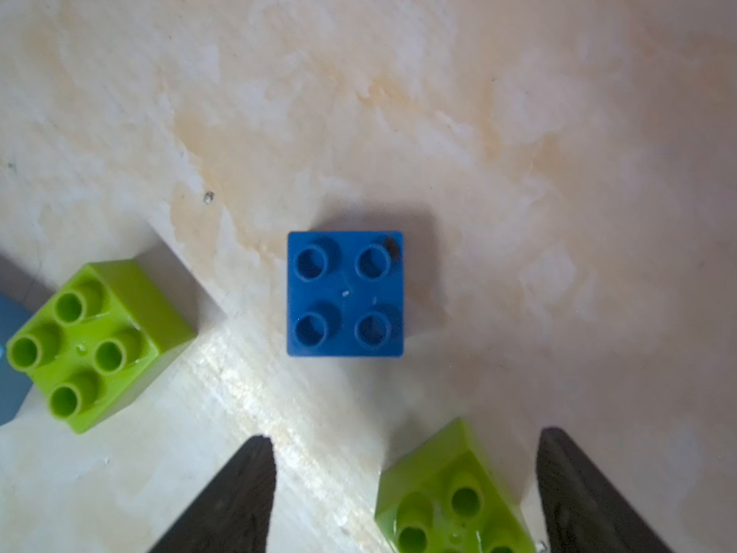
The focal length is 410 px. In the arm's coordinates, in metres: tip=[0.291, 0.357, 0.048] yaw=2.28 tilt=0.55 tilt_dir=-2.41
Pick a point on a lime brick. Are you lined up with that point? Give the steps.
Lime brick: at (453, 512)
Going straight down, the gripper lands at: (410, 406)
Error right in the image ≈ 0.011 m
Error up in the image ≈ -0.015 m
Image right, in the arm's axes = (cos(yaw), sin(yaw)) = (cos(2.28), sin(2.28)) = (-0.651, 0.759)
Image up, in the arm's axes = (-sin(yaw), cos(yaw)) = (-0.759, -0.651)
Move = error right × image right + error up × image up = 0.011 × (-0.651, 0.759) + (-0.015) × (-0.759, -0.651) = (0.004, 0.018) m
New position = tip + move = (0.291, 0.357) + (0.004, 0.018) = (0.295, 0.375) m
Length of the move = √(0.004² + 0.018²) = 0.018 m
Lined up (within 0.02 m)? 0.018 < 0.02, so yes
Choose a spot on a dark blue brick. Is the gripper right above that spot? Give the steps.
Dark blue brick: at (344, 293)
Going straight down, the gripper lands at: (410, 406)
Error right in the image ≈ -0.018 m
Error up in the image ≈ 0.034 m
Image right, in the arm's axes = (cos(yaw), sin(yaw)) = (cos(2.28), sin(2.28)) = (-0.651, 0.759)
Image up, in the arm's axes = (-sin(yaw), cos(yaw)) = (-0.759, -0.651)
Move = error right × image right + error up × image up = -0.018 × (-0.651, 0.759) + 0.034 × (-0.759, -0.651) = (-0.014, -0.036) m
New position = tip + move = (0.291, 0.357) + (-0.014, -0.036) = (0.277, 0.321) m
Length of the move = √((-0.014)² + (-0.036)²) = 0.039 m
Lined up (within 0.02 m)? 0.039 ≥ 0.02, so no
